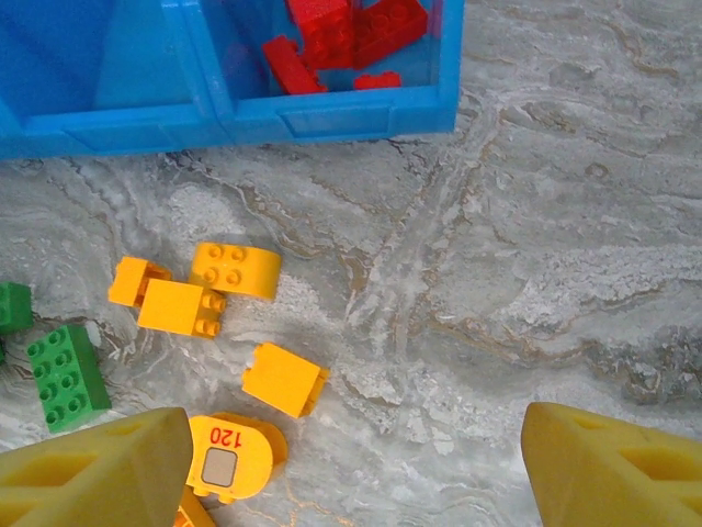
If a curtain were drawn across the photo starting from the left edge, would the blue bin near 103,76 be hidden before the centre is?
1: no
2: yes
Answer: 2
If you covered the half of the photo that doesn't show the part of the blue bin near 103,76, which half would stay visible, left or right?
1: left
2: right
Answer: 1
